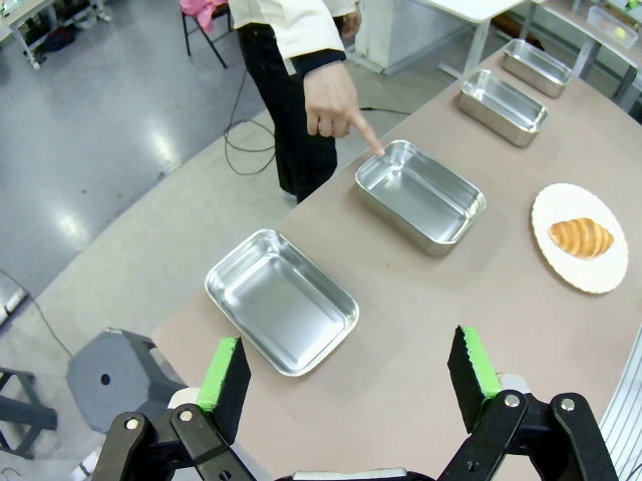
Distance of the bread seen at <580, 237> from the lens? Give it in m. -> about 0.500 m
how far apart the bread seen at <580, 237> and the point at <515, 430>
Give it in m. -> about 0.573 m
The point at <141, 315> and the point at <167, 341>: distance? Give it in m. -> about 1.121 m
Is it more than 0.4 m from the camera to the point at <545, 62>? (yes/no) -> yes
